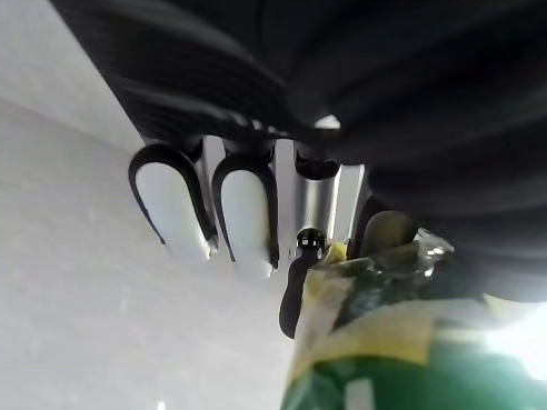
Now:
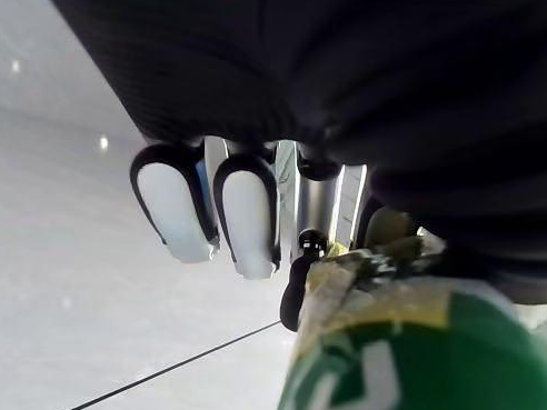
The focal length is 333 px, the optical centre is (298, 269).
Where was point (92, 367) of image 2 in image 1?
out of view
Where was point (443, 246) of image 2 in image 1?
on the gripper
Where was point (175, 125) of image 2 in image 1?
on the gripper
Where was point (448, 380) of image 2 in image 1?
on the gripper
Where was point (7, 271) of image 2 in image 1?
[35, 316]
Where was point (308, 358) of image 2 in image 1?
on the gripper
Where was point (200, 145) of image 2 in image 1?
on the gripper
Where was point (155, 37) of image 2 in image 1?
on the gripper
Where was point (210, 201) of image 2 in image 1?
on the gripper
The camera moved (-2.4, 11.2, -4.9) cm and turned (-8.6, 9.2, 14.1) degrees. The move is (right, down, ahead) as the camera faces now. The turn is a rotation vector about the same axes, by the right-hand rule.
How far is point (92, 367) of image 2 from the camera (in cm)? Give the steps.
Match in image 1: out of view, so can't triangulate
Depth by eye ≈ 48.8 cm
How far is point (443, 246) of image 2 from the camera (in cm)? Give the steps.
Match in image 1: it moves with the camera, so can't triangulate
Depth by eye ≈ 9.3 cm
